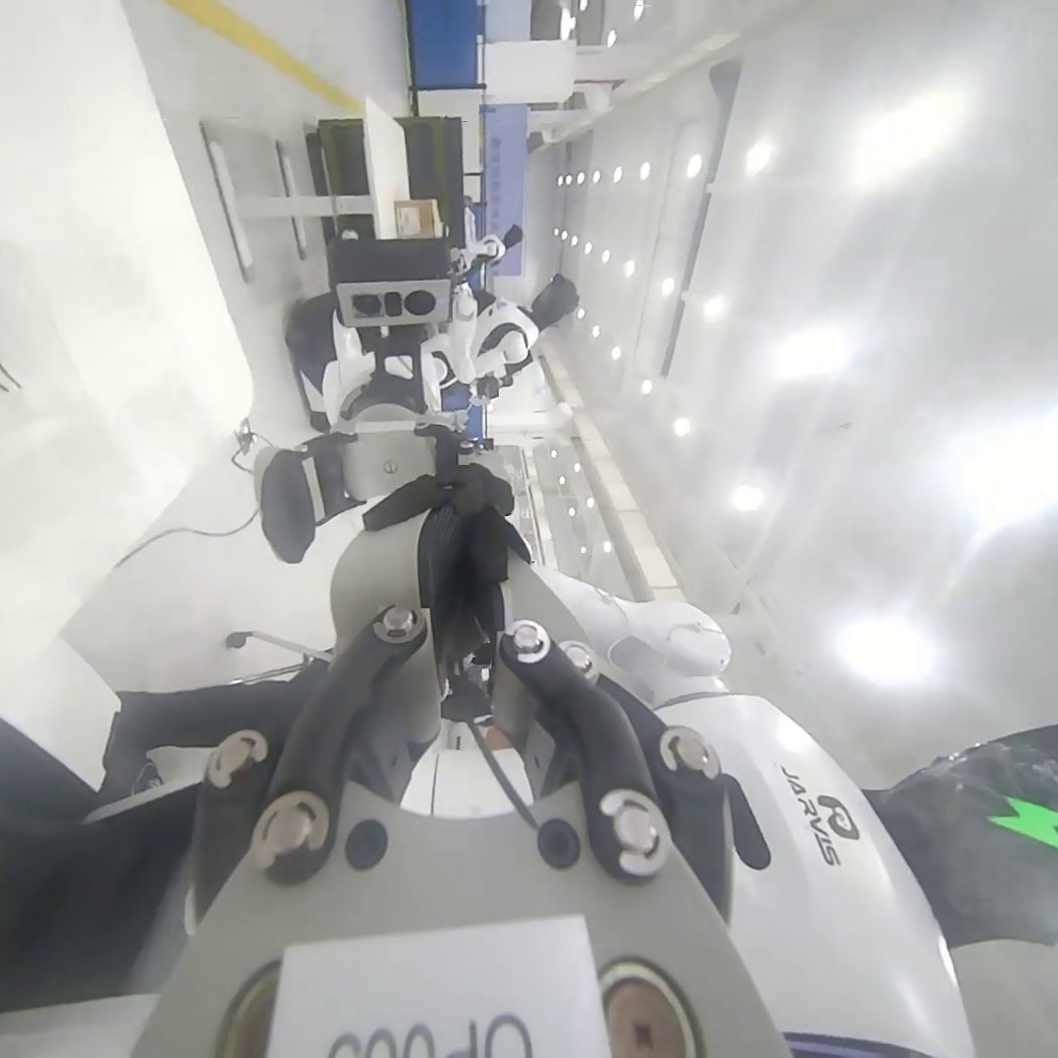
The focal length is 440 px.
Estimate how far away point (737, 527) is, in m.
4.755
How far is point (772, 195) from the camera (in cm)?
414.5
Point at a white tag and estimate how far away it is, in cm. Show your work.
Pixel: (510, 990)
Edges: (280, 987), (597, 987)
Size in the image = 597 - 280 = 317 px
Actual size ≈ 3.3 cm
Distance = focal length · actual size / size in the image = 440 · 3.3 / 317 = 4.6 cm
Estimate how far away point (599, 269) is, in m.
6.414
